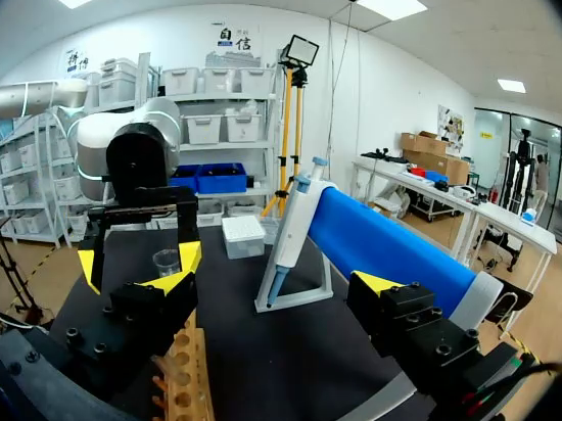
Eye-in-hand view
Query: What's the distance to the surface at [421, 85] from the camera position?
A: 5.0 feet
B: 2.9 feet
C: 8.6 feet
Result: C
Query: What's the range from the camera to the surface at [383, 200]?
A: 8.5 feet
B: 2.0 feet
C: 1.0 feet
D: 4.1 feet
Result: A
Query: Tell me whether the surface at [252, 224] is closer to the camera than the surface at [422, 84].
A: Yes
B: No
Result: A
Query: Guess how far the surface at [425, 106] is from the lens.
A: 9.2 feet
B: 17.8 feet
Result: A
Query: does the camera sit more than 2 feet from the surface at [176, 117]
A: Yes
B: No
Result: B
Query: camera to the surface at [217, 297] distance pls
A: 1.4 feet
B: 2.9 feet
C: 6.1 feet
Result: A
